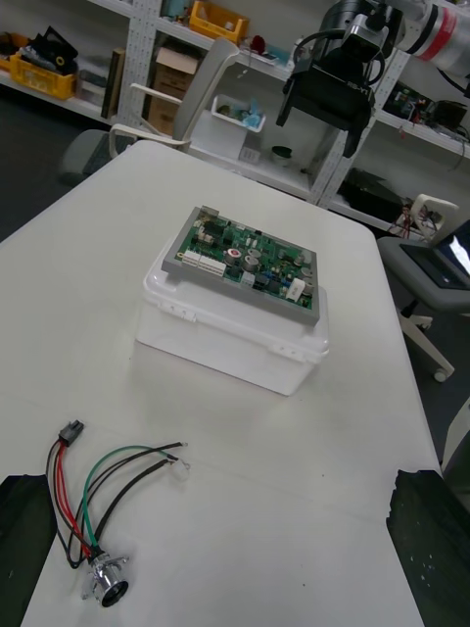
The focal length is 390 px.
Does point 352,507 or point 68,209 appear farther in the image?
point 68,209

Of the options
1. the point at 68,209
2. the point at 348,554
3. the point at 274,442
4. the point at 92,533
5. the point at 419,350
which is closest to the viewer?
the point at 92,533

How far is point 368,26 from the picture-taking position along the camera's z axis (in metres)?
0.456

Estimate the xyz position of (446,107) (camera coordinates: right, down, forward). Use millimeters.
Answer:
(1482, -1418, 2628)

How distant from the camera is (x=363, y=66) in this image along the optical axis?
0.487m

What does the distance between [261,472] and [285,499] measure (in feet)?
0.124

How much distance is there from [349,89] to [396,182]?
2791 mm

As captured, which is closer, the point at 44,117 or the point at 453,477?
the point at 453,477

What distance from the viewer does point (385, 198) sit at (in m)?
2.682

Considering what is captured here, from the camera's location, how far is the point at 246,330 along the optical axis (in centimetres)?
46.8

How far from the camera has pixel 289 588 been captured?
364 mm

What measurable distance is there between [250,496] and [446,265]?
1.730 metres

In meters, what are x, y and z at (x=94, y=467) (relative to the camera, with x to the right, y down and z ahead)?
(-0.139, 0.159, 0.388)

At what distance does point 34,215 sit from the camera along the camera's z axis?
6.073 ft

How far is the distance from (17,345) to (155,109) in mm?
2560

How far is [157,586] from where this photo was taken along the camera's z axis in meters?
0.331

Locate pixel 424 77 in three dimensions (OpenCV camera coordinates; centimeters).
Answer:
(132.7, -161.4, 261.5)

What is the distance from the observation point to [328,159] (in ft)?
8.776

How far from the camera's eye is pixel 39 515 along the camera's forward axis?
93 millimetres

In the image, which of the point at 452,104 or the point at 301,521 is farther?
the point at 452,104

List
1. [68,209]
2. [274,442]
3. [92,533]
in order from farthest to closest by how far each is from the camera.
[68,209]
[274,442]
[92,533]

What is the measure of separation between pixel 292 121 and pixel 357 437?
9.304 feet

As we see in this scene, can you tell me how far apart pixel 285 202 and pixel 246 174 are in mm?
1780
